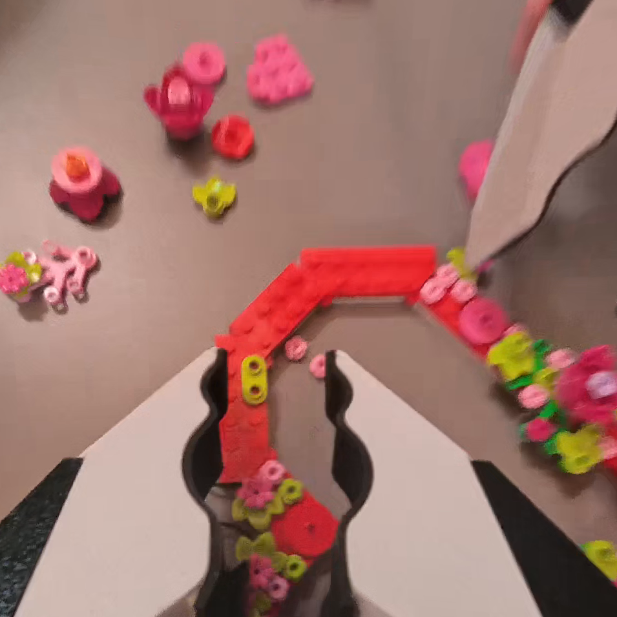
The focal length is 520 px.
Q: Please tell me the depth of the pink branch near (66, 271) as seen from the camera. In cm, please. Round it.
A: 18 cm.
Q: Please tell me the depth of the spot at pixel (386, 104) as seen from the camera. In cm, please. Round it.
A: 23 cm.
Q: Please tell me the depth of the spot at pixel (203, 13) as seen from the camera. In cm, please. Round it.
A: 23 cm.
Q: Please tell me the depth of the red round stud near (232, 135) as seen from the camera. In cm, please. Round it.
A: 21 cm.
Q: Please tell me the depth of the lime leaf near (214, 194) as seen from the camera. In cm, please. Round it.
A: 20 cm.
